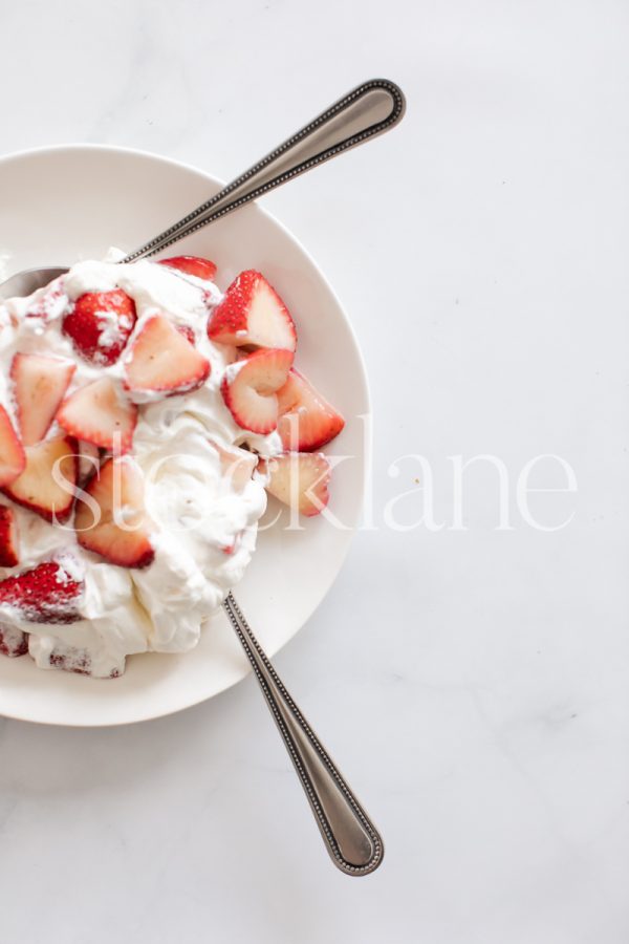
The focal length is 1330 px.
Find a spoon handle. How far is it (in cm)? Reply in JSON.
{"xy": [297, 156], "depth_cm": 48.8}
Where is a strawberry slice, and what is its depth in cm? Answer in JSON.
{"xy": [116, 515], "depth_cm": 46.8}
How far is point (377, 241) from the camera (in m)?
0.55
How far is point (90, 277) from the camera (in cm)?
47.0
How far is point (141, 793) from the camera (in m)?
0.54
